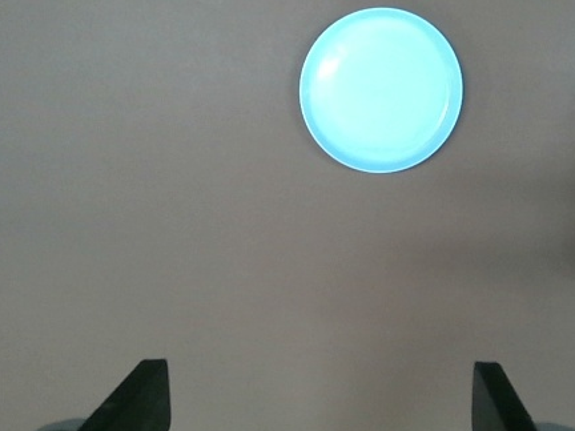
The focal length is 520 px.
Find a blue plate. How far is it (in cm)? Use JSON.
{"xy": [382, 87], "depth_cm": 59.9}
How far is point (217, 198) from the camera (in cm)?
64.0
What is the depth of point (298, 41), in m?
0.602
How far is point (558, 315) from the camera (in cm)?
64.6
